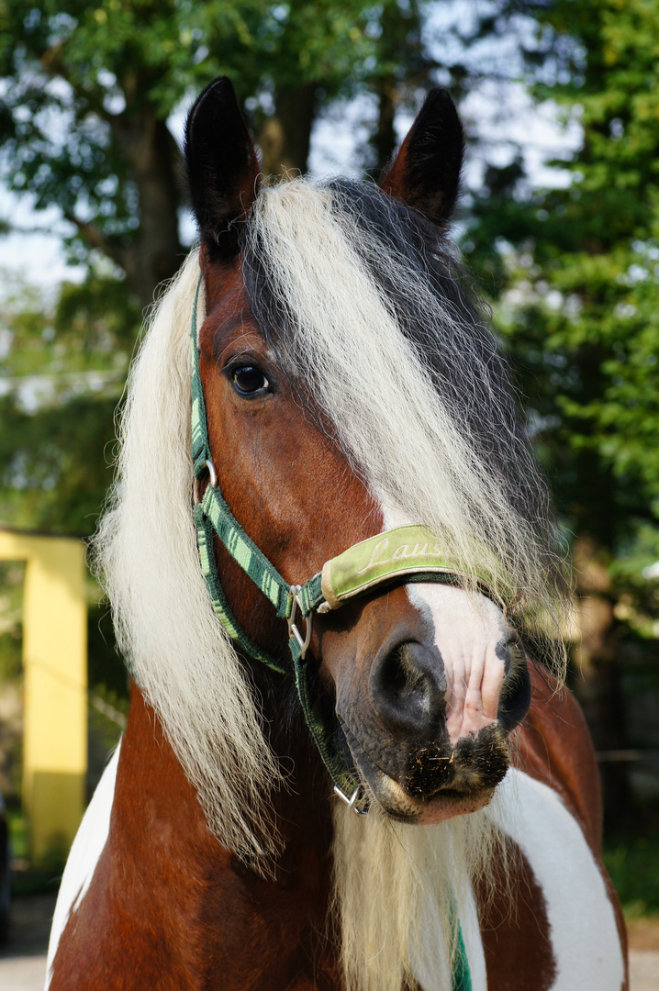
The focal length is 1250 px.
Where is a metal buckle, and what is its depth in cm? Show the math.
Position in the image: (291, 621)
Edges: (294, 584), (303, 659)
Size in pixels = √((303 − 294)² + (659 − 584)²) = 76 px
Physical size ≈ 6.5 cm
Depth = focal length × physical size / size in pixels = 1250 × 6.5 / 76 = 106.9 cm
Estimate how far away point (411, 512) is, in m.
1.033
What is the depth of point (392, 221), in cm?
117.7
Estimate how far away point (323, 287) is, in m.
1.125
